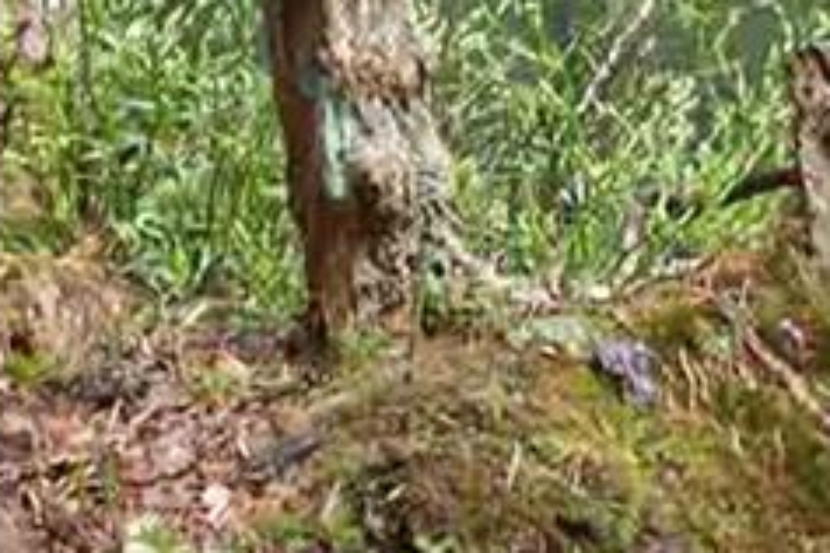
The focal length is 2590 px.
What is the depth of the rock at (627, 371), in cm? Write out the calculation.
Edges: (597, 340), (660, 398)
Actual size ≈ 7.7 cm
Apparent size = √((660 - 597)² + (398 - 340)²) = 86 px
Depth = focal length · actual size / apparent size = 2590 · 7.7 / 86 = 231.9 cm
